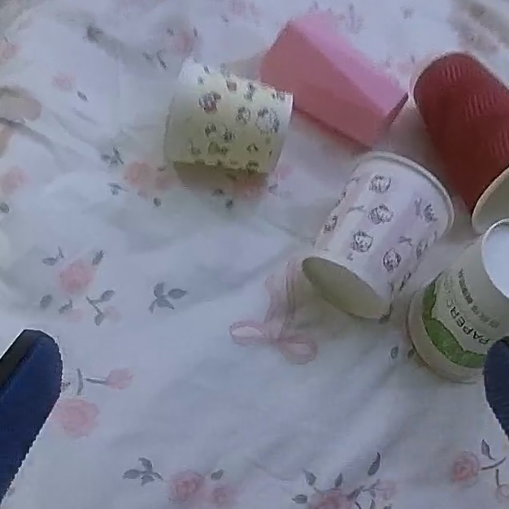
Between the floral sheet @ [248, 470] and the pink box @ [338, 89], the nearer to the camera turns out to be the floral sheet.
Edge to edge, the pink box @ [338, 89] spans 5.7 centimetres.
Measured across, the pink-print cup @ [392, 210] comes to 5.4 centimetres.
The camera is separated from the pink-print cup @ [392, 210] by 25.6 centimetres.
